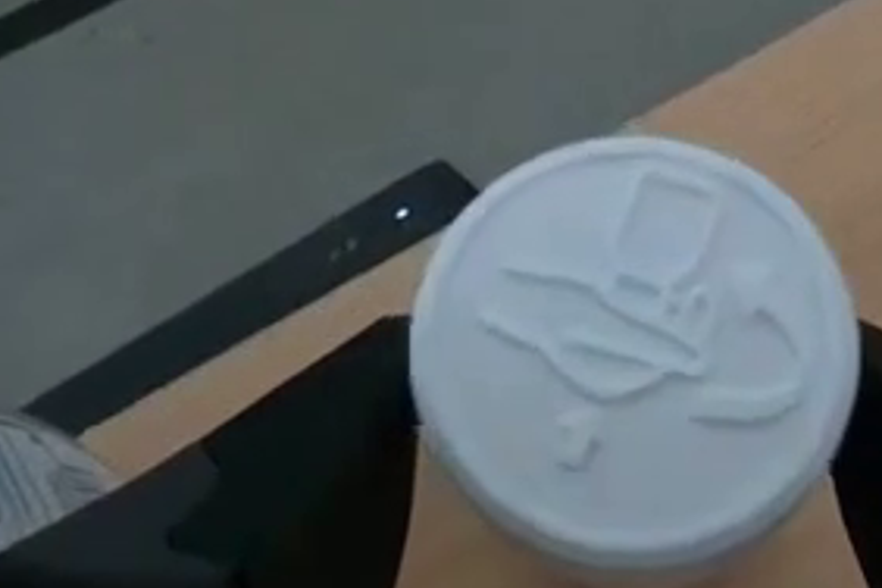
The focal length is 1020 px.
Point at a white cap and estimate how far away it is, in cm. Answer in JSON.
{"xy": [636, 342], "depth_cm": 9.0}
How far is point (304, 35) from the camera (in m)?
1.402
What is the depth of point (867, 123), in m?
0.172
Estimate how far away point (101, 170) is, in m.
1.351
